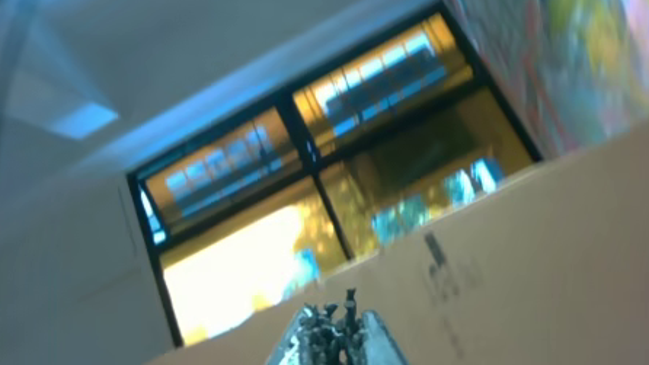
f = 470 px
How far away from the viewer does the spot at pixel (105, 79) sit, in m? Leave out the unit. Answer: 2.948
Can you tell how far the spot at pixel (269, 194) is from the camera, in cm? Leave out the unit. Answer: 335.4
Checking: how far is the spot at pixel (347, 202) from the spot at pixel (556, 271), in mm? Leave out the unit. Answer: 2378
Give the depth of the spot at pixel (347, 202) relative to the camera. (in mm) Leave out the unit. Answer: 3211
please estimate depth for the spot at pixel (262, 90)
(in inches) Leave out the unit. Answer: 131.6
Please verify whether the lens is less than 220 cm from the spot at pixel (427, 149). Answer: No
